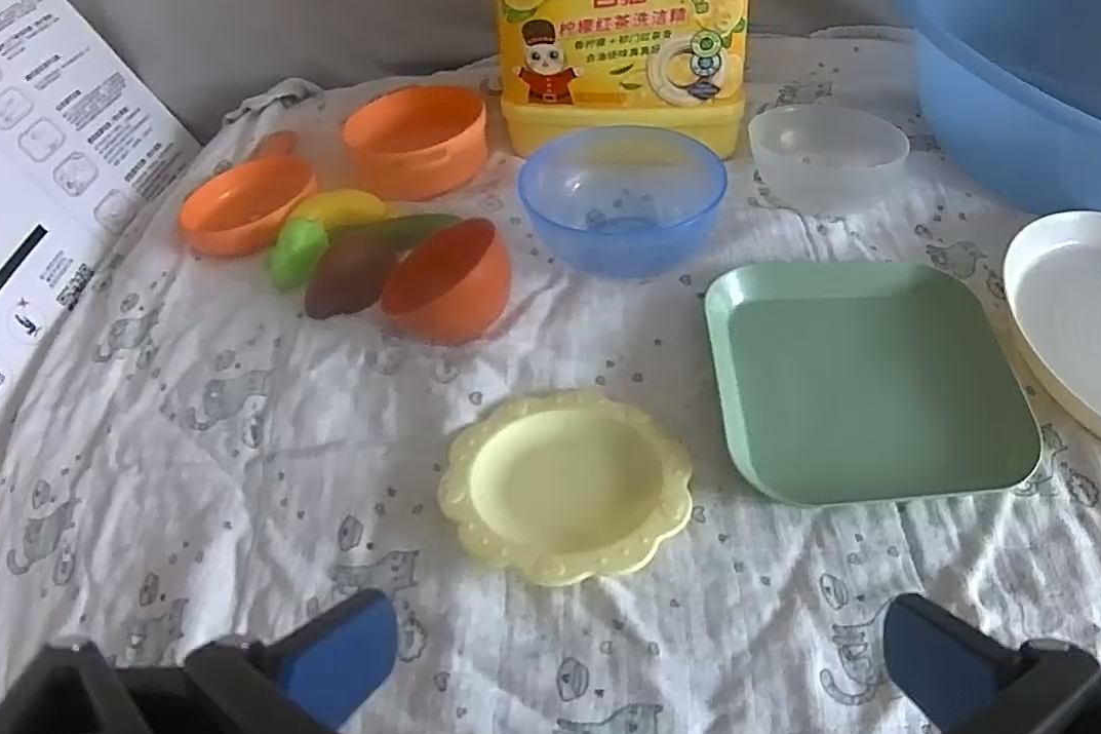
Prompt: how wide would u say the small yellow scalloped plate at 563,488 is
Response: Approximately 99 mm.

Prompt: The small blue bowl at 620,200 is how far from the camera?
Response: Approximately 420 mm.

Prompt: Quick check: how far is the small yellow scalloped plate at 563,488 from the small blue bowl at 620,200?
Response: Approximately 193 mm.

